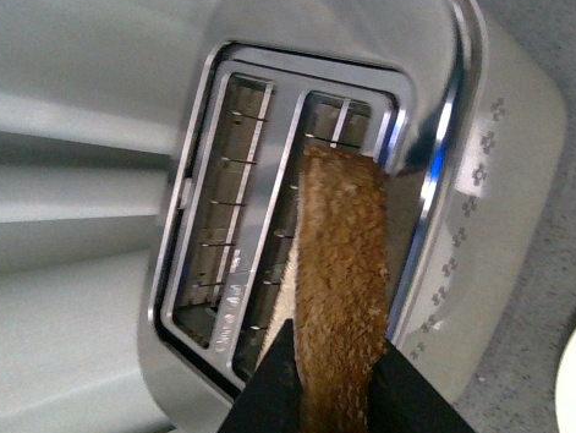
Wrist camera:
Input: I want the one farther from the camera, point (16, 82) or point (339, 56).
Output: point (16, 82)
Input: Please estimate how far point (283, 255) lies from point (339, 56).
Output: ~89 mm
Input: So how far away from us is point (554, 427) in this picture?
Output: ~308 mm
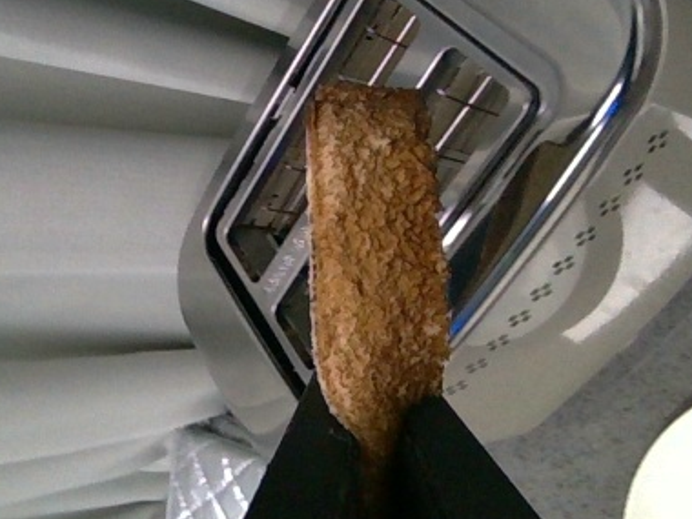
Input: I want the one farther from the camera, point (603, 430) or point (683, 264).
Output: point (603, 430)
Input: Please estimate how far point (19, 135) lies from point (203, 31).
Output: ~110 mm
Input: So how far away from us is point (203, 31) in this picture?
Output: ~376 mm
